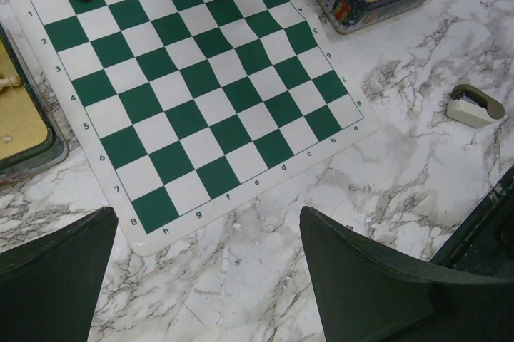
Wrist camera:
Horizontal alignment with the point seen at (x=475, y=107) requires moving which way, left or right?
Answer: Right.
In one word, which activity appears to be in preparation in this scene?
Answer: Chess
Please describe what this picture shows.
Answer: A green and white chessboard mat lies on a marbled surface, with containers near the upper edges, a small object at the right, and dark gripper fingers in the foreground.
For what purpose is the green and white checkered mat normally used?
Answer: Playing board games such as chess
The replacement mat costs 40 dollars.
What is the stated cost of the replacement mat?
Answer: The replacement mat costs 40 dollars.
